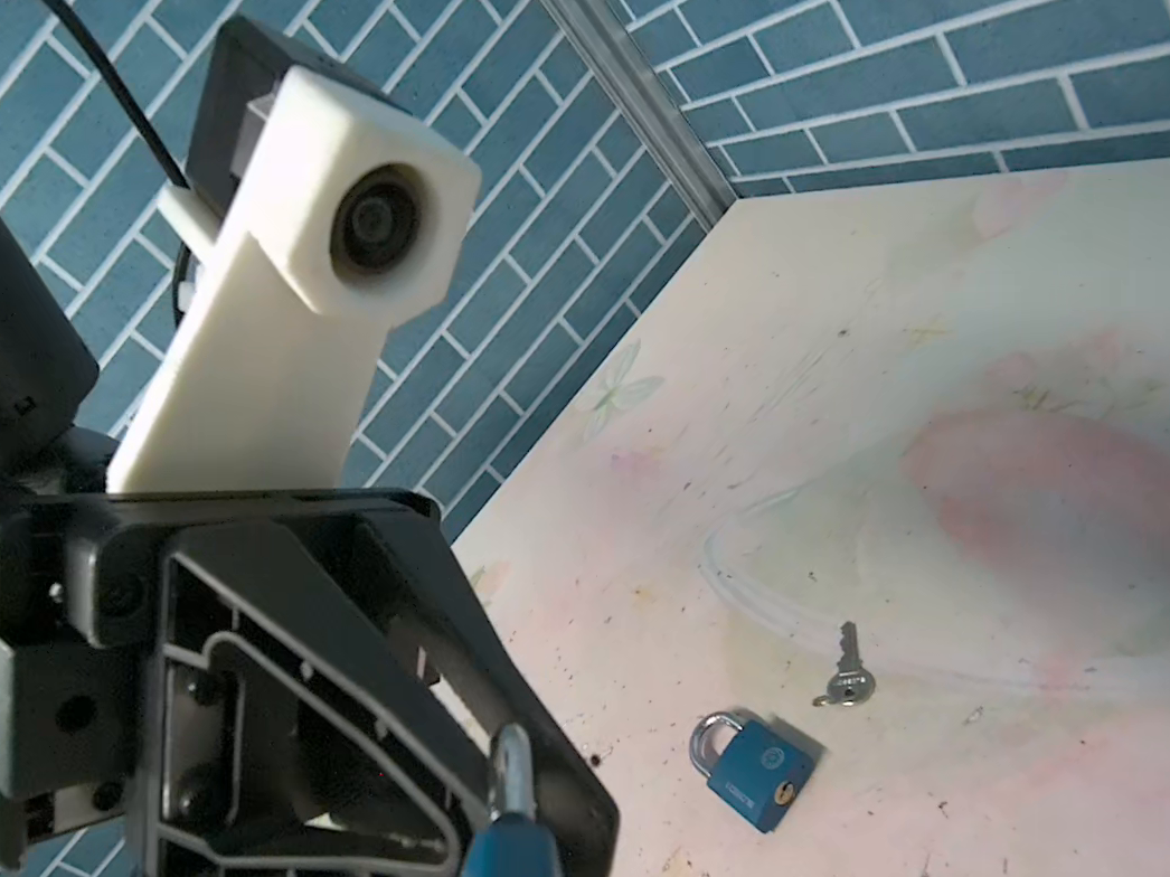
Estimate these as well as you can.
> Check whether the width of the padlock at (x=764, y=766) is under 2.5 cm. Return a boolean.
False
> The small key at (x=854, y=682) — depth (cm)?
34.4
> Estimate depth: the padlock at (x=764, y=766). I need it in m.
0.337
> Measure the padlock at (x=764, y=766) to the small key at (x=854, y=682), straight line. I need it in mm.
55
